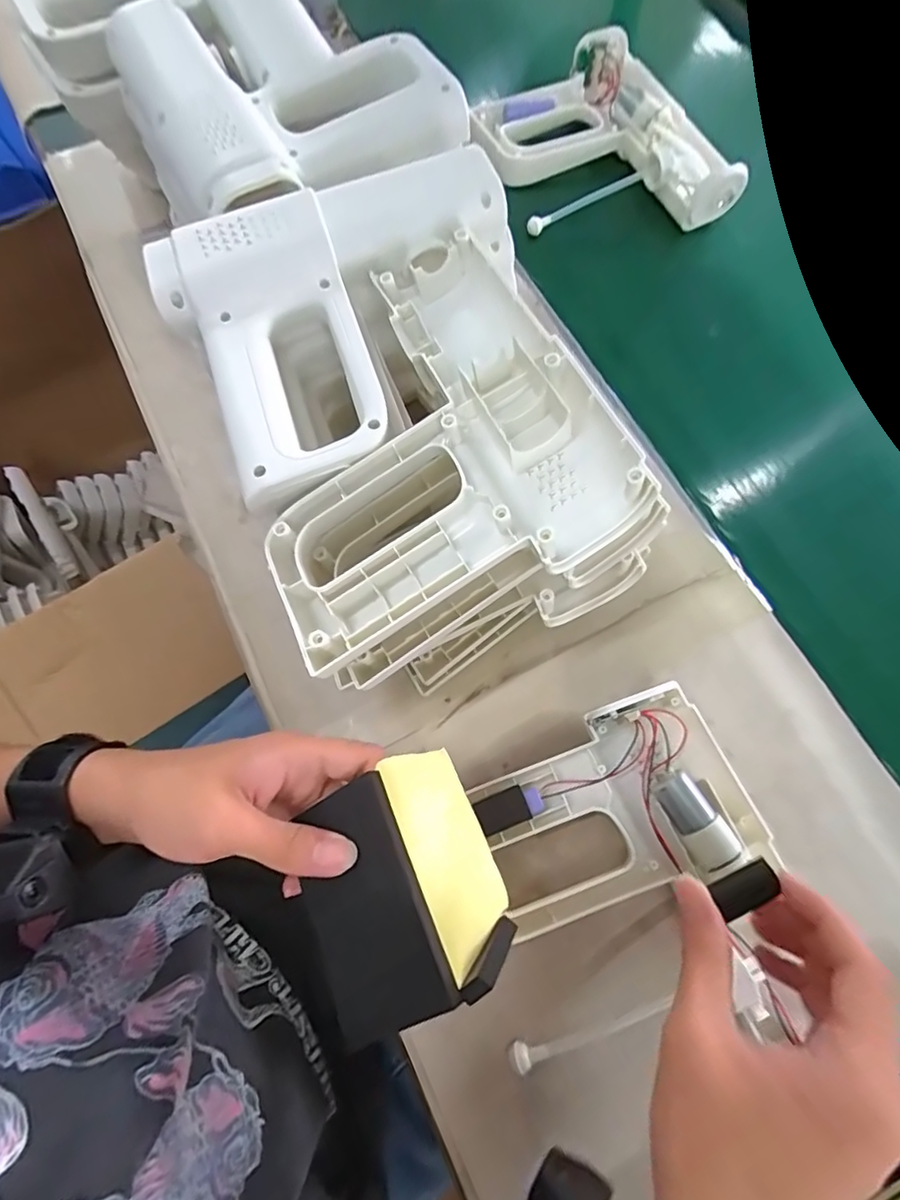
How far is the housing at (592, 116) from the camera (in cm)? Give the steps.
Endpoints: (579, 40), (730, 209)
True span ≈ 21.0 cm
Apparent span = √((730 − 579)² + (209 − 40)²) = 227 px
Focal length ≈ 560 px
Depth = focal length × true span ÷ apparent span = 560 × 21.0 ÷ 227 = 51.8 cm
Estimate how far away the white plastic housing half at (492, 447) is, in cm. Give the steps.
Endpoints: (377, 272), (552, 628)
True span ≈ 21.3 cm
Apparent span = √((552 − 377)² + (628 − 272)²) = 397 px
Depth = focal length × true span ÷ apparent span = 560 × 21.3 ÷ 397 = 30.0 cm
